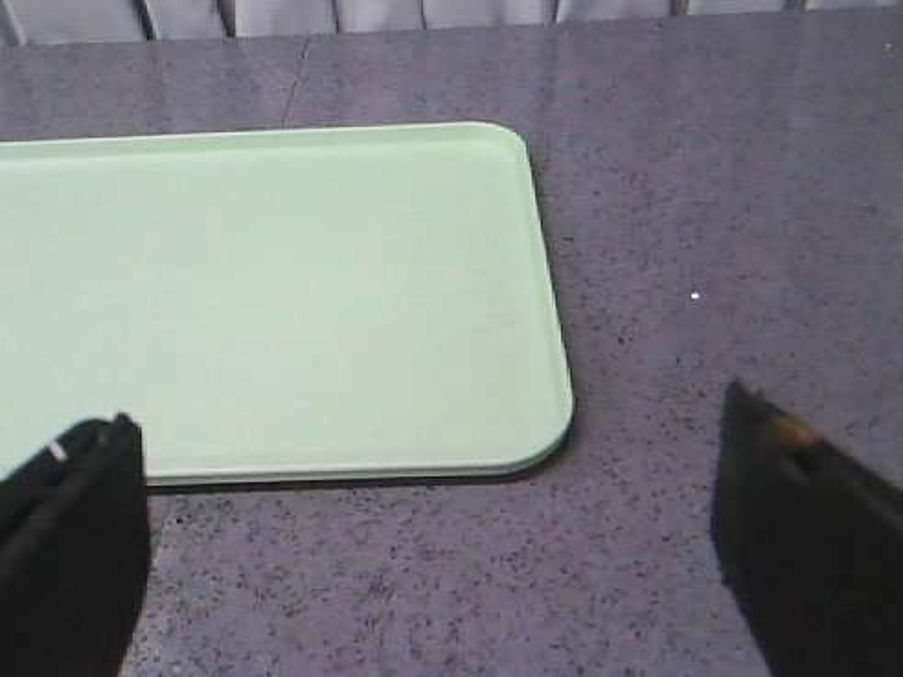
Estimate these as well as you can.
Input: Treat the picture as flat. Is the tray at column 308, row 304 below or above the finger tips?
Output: above
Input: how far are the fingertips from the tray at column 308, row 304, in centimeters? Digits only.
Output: 32.7
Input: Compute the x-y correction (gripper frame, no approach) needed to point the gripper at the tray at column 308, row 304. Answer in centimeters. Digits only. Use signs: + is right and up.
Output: [-5.3, -11.8]
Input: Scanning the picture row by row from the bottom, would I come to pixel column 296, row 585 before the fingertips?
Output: yes
